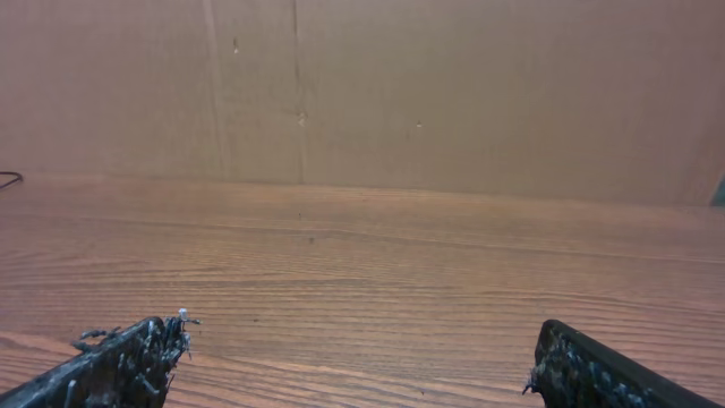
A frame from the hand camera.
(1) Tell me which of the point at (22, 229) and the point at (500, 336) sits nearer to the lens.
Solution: The point at (500, 336).
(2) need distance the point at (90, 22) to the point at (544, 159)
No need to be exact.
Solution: 76 cm.
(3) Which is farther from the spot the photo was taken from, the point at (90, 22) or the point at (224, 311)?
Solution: The point at (90, 22).
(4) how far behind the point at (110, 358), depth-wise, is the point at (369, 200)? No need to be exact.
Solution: 52 cm.
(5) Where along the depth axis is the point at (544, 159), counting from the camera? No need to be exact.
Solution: 58 cm.
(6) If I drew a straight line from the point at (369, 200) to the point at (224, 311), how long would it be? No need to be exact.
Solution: 29 cm.
